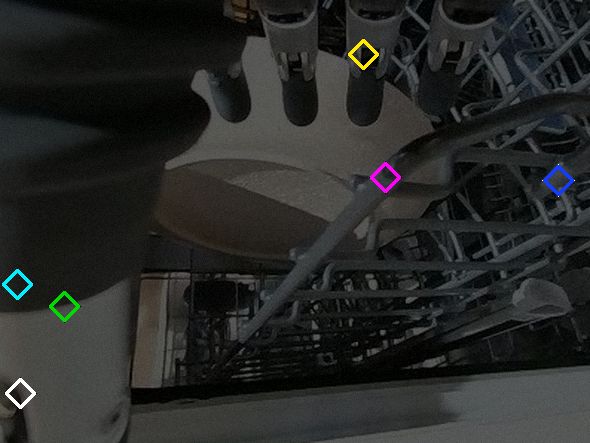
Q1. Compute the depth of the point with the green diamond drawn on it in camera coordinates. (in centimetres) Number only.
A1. 6.5

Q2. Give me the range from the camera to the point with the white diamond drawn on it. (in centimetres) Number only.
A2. 7.2

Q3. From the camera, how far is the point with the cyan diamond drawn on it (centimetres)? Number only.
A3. 6.1

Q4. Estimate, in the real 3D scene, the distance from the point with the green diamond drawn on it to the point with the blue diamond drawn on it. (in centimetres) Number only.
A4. 12.0

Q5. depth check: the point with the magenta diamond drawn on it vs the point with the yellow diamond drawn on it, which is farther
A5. point with the yellow diamond drawn on it

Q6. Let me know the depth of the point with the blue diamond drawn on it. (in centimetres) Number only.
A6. 12.4

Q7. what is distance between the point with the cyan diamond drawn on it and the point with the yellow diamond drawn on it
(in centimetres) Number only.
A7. 13.2

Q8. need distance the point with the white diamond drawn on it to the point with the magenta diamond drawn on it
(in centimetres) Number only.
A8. 7.4

